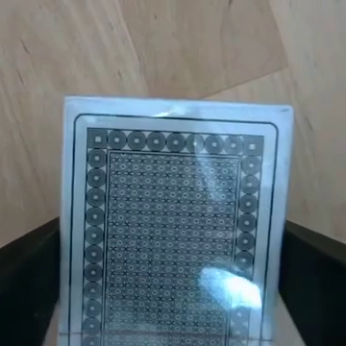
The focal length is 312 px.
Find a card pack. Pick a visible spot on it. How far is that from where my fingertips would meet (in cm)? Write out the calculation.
Where the fingertips would meet: at (164, 227), depth ≈ 10.9 cm
Card pack: at (173, 239), depth ≈ 8.9 cm
Ahead = object depth - fingertip depth = 8.9 - 10.9 = -2.0 cm
Right of the fingertips ≈ 0.1 cm
Down from the fingertips ≈ 0.0 cm
Distance = sqrt(ahead^2 + right^2 + down^2) = sqrt((-2.0)^2 + 0.1^2 + 0.0^2) = 2.0 cm
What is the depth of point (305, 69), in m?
0.101
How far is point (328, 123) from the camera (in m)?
0.102
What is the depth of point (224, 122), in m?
0.086
